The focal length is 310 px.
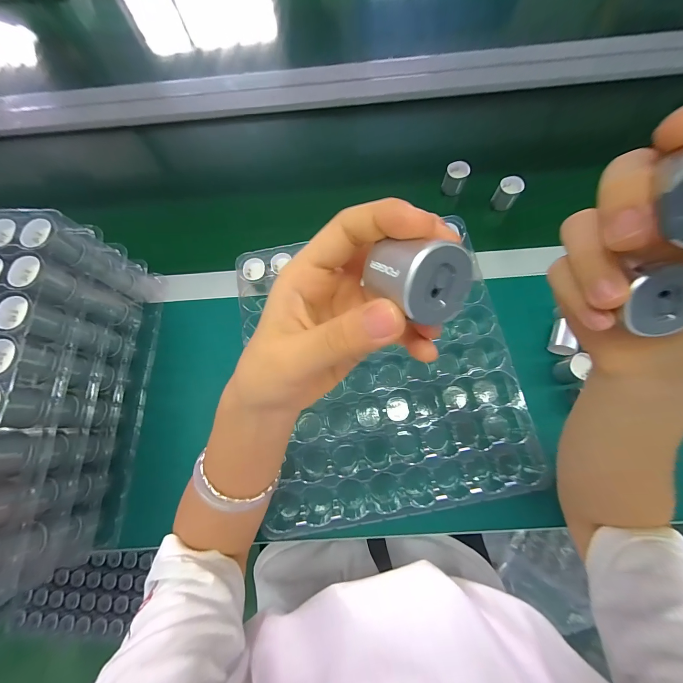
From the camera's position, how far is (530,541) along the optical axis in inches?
28.94

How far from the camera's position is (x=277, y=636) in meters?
0.227

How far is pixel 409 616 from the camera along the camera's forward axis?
0.266 meters

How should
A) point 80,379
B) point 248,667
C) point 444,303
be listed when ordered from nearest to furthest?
point 444,303, point 248,667, point 80,379

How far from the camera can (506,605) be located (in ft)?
0.888

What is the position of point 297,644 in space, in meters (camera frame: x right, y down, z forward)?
(-0.031, 0.215, 0.221)

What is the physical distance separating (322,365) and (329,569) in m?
0.379

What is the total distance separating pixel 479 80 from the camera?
904 mm

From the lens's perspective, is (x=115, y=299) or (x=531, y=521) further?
(x=115, y=299)

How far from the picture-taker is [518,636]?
0.823 ft

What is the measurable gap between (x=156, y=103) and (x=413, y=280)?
1.741m

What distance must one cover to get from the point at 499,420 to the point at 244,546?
29.6 centimetres

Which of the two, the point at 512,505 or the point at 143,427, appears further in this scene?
the point at 143,427

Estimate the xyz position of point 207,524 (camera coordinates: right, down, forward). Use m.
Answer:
(-0.103, 0.141, 0.239)

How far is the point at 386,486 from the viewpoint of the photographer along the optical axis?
13.68 inches

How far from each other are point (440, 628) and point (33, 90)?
2.039 m

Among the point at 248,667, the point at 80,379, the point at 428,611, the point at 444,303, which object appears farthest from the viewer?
the point at 80,379

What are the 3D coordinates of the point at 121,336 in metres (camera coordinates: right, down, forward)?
(-0.262, -0.006, 0.370)

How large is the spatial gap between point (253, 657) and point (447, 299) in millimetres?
267

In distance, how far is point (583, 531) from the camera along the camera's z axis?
0.283 metres

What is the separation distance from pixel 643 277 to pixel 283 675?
295 mm

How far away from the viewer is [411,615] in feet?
0.875

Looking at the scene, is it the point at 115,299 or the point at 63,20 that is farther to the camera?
the point at 63,20
